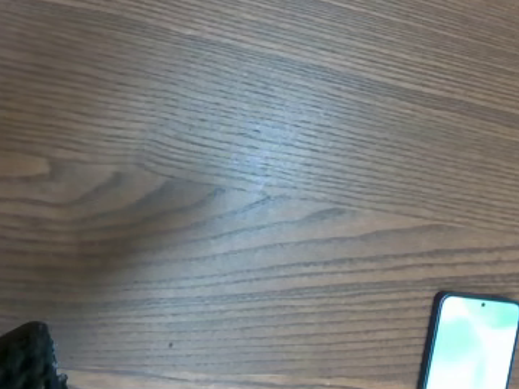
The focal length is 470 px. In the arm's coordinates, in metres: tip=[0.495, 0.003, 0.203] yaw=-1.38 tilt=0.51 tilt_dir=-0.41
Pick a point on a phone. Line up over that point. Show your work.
Phone: pixel (474, 327)
Going straight down, the gripper lands at: (181, 223)
Error right in the image ≈ 0.216 m
Error up in the image ≈ -0.084 m
Image right, in the arm's axes = (cos(yaw), sin(yaw)) = (cos(-1.38), sin(-1.38)) = (0.190, -0.982)
Image up, in the arm's axes = (-sin(yaw), cos(yaw)) = (0.982, 0.190)
Move = error right × image right + error up × image up = 0.216 × (0.190, -0.982) + (-0.084) × (0.982, 0.190) = (-0.041, -0.228) m
New position = tip + move = (0.495, 0.003) + (-0.041, -0.228) = (0.454, -0.225) m
Distance to move = √((-0.041)² + (-0.228)²) = 0.232 m
Lined up already (within 0.02 m)? 0.232 ≥ 0.02, so no
